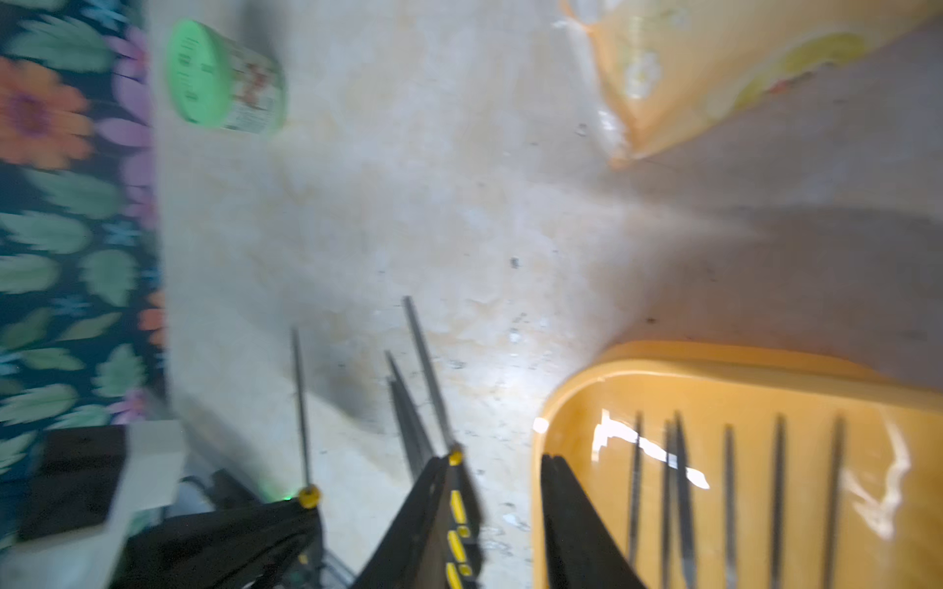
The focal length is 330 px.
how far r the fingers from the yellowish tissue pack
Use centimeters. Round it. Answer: Close to 15cm.
